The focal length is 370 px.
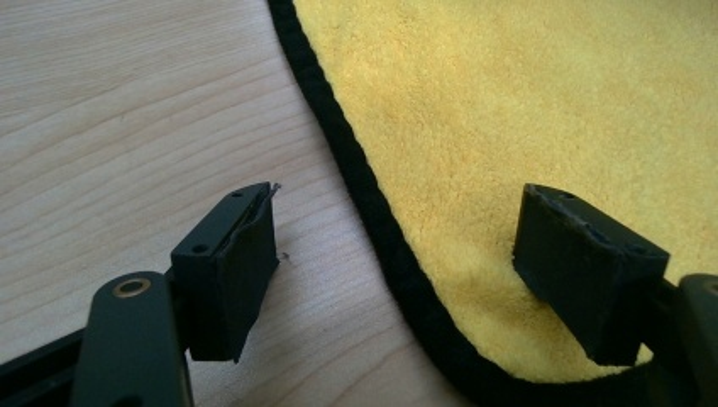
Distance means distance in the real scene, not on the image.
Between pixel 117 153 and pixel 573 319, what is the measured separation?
13.9 centimetres

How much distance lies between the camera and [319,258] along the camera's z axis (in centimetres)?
10.7

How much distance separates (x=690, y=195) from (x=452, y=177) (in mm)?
76

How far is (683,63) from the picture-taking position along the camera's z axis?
0.142 meters

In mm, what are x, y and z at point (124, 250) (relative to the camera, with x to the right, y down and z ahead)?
(-69, 14, 108)

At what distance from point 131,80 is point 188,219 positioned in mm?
66

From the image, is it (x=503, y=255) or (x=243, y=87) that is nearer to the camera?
(x=503, y=255)

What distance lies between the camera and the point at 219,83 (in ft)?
0.446

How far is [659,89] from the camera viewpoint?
0.137m

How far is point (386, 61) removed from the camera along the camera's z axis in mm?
141

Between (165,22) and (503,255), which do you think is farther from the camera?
(165,22)

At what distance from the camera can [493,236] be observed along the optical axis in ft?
0.363

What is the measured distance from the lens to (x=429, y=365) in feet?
0.312

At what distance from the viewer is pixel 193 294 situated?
66mm

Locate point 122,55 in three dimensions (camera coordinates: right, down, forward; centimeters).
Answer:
(-9.2, -5.8, 14.2)

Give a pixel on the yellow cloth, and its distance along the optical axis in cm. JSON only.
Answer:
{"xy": [525, 102], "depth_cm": 13.3}

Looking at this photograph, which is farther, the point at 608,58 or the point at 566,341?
the point at 608,58

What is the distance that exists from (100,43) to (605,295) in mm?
186
